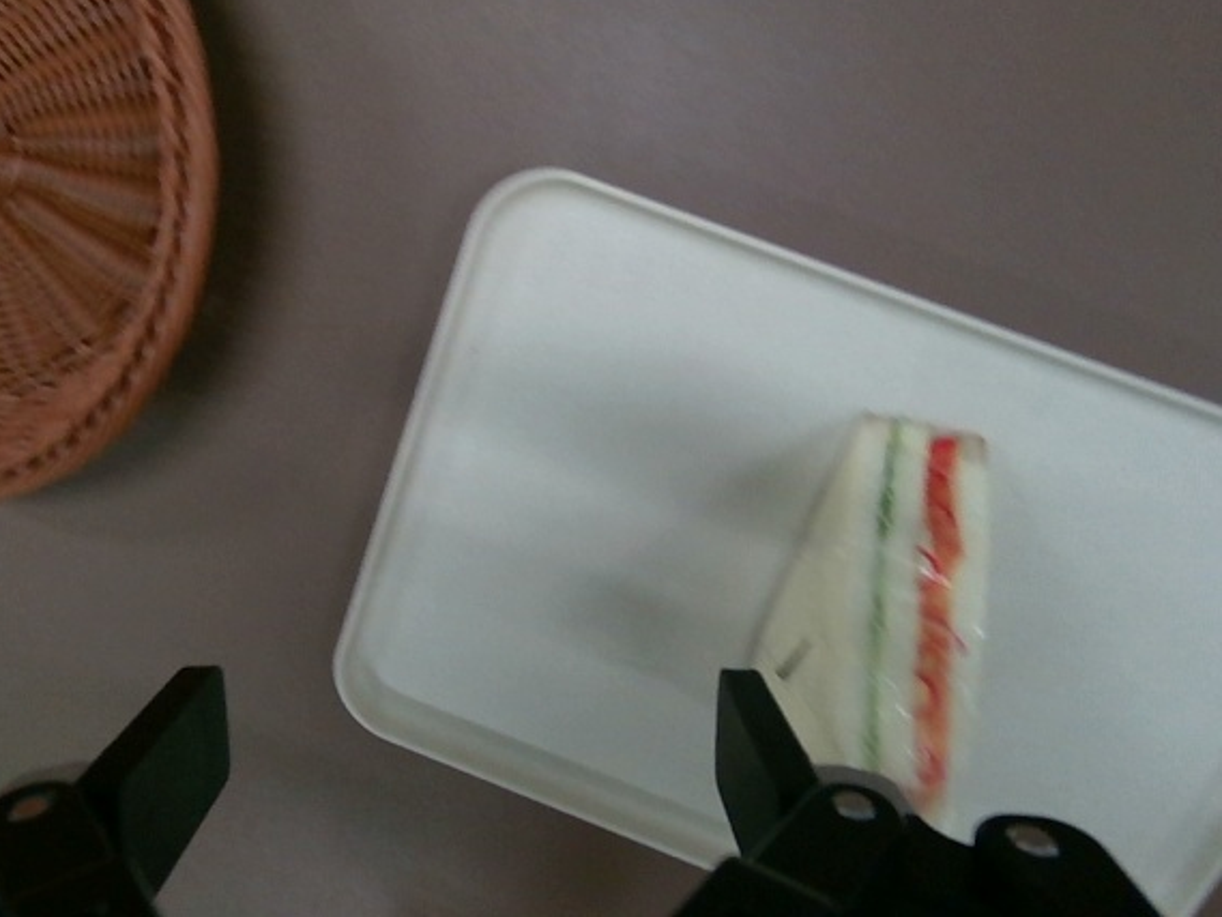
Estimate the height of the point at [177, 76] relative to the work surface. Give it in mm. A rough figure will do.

57mm

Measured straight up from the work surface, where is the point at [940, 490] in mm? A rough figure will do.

28mm

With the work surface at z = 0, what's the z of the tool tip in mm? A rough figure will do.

193mm

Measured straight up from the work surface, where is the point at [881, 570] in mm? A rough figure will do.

55mm

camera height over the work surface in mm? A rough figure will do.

337mm

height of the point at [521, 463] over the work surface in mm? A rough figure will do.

0mm

